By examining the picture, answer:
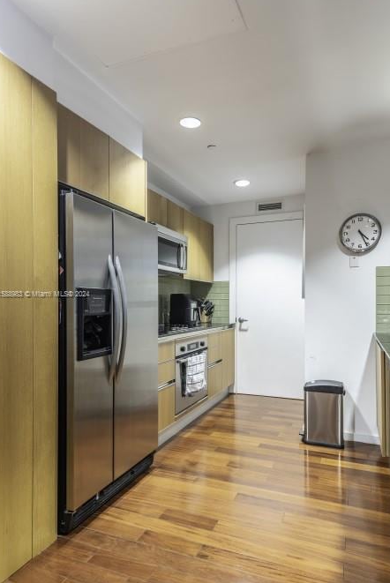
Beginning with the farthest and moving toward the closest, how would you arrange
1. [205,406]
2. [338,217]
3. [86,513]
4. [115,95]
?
[205,406] → [338,217] → [115,95] → [86,513]

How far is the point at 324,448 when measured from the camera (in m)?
3.12

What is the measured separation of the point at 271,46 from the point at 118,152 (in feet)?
3.51

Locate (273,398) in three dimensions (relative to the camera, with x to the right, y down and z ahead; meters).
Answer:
(0.97, 1.32, 4.78)

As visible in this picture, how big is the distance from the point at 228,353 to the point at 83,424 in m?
2.91

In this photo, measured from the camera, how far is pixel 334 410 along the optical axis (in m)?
3.18

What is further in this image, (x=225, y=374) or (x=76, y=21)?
(x=225, y=374)

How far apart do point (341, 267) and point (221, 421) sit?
6.15 feet

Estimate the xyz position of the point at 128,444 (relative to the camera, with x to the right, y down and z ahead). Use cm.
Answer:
(-41, 95, 239)

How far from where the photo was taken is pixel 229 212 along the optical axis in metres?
5.16

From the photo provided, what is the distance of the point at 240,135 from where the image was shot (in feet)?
10.3

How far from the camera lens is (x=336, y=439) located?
10.3 feet

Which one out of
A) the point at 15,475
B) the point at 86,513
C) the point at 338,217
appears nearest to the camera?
the point at 15,475

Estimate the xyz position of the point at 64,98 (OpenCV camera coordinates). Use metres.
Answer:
(-0.73, -1.08, 2.19)

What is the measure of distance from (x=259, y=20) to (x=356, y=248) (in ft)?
6.71

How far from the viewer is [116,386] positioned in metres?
2.26

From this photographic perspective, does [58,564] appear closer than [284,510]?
Yes

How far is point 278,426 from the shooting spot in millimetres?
3646

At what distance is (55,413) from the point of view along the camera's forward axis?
6.15ft

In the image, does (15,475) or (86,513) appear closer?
(15,475)

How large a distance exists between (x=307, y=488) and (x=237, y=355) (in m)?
2.65

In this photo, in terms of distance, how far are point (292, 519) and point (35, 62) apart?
2.70m

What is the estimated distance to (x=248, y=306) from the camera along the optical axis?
502cm
